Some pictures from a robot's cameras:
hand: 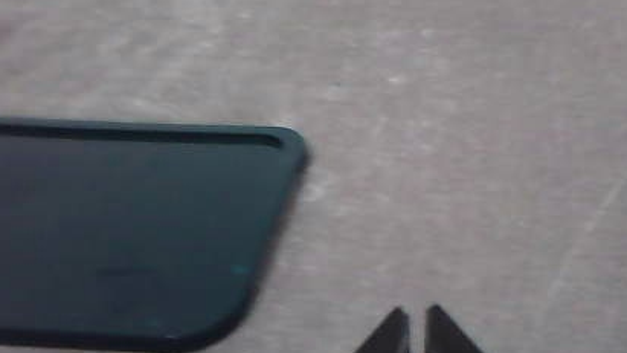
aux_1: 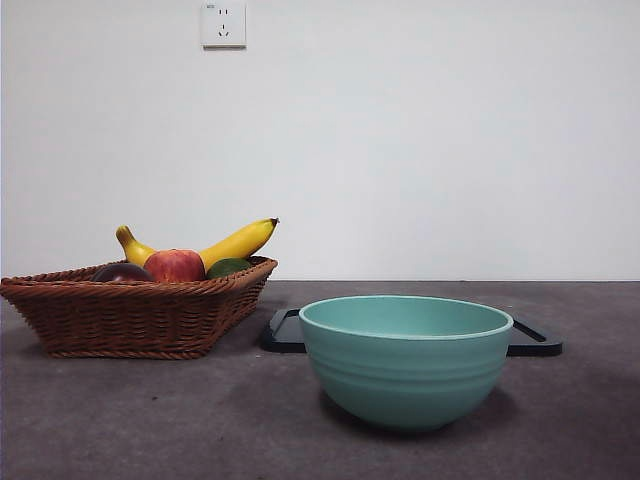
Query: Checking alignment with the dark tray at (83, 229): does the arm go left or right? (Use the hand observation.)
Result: left
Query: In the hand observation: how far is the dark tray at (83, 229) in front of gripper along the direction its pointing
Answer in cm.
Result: I'd say 19.4 centimetres.
